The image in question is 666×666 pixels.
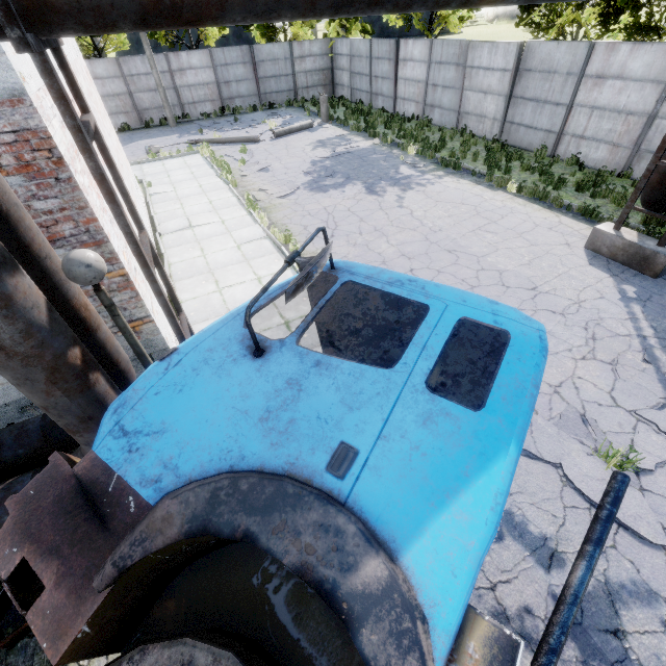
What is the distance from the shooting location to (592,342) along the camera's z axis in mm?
6426

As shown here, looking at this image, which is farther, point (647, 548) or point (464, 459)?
point (647, 548)

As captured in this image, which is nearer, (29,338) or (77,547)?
(77,547)

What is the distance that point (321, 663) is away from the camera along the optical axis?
64.5 inches

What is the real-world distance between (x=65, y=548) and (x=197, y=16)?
306 centimetres

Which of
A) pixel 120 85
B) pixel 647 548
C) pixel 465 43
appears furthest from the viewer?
pixel 120 85

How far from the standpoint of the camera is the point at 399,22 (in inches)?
837

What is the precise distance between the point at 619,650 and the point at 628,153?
48.9 ft

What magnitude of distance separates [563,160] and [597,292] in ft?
31.4

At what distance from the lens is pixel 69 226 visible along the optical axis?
4016 mm

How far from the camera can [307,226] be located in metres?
10.7

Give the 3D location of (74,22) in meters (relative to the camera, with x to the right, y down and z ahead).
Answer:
(-1.39, -1.67, 1.79)

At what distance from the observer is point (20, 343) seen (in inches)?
99.2

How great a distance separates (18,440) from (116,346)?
1705 millimetres

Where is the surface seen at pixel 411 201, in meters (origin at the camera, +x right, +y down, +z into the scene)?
(2.75, -4.61, 11.67)

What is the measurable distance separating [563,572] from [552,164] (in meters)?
14.6

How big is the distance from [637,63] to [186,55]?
24.5m

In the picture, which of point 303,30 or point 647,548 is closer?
point 647,548

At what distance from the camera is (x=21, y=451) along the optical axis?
4078 millimetres

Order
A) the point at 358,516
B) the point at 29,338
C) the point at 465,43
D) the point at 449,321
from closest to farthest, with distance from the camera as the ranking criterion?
the point at 358,516
the point at 449,321
the point at 29,338
the point at 465,43

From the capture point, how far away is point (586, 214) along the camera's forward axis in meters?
10.1

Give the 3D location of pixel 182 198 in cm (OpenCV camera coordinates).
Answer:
(-587, -526, 1301)

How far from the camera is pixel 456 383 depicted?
11.5 ft
